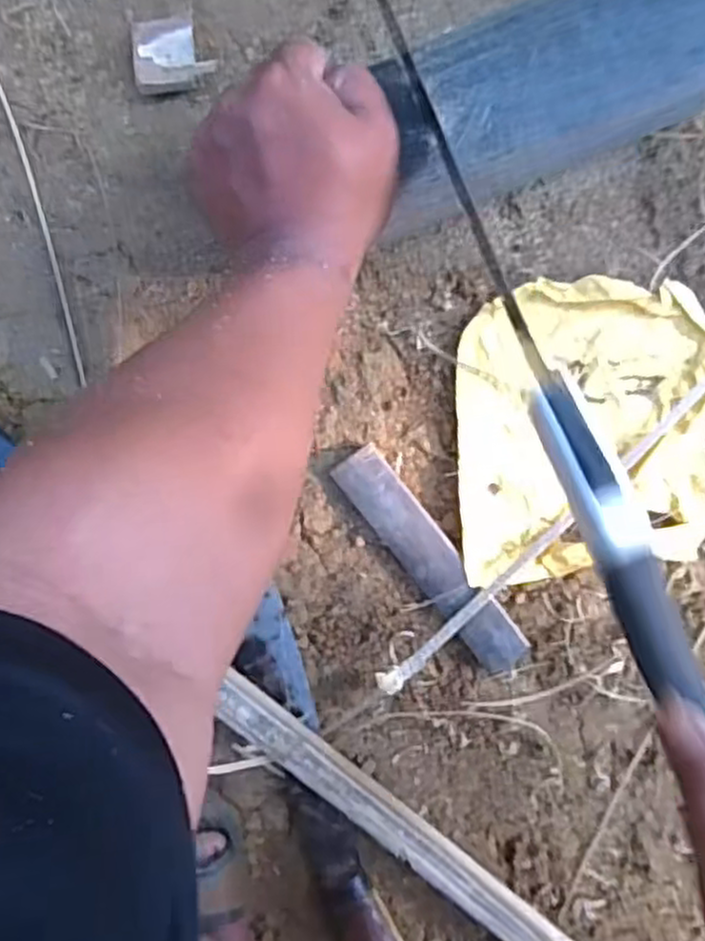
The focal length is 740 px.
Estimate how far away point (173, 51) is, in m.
0.446
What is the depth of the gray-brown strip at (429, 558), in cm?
46.7
